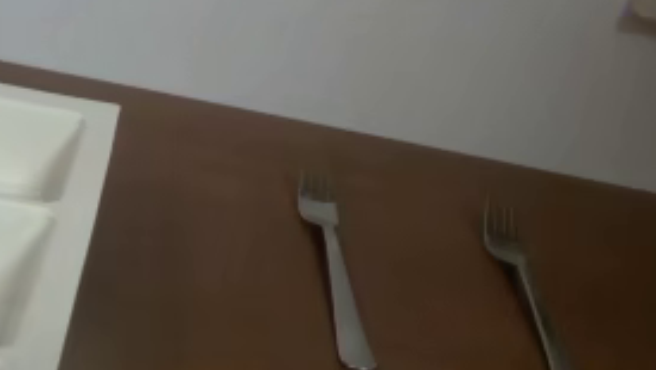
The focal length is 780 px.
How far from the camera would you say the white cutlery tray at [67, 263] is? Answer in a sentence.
The depth of the white cutlery tray at [67, 263] is 30.4 centimeters.
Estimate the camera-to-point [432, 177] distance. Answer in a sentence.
The distance from the camera to point [432, 177] is 61.3 centimeters.
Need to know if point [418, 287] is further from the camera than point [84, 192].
Yes.
